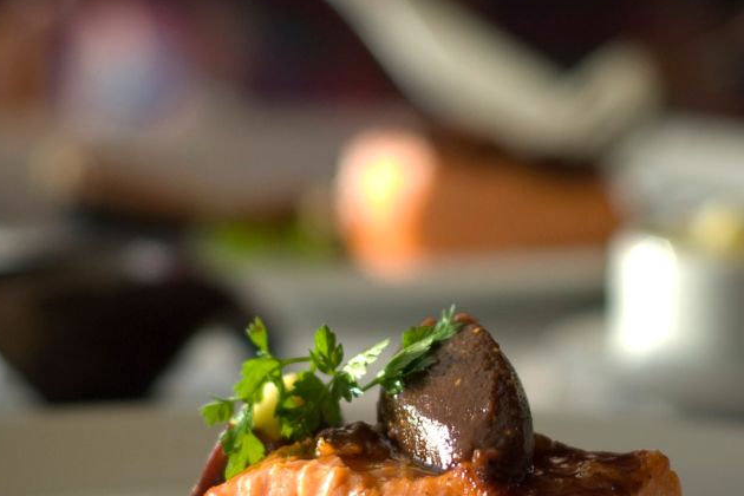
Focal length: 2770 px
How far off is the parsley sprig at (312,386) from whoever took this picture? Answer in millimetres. 561
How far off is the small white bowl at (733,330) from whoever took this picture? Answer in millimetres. 785
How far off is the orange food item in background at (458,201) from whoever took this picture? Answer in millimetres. 1009
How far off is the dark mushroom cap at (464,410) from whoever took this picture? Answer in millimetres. 524
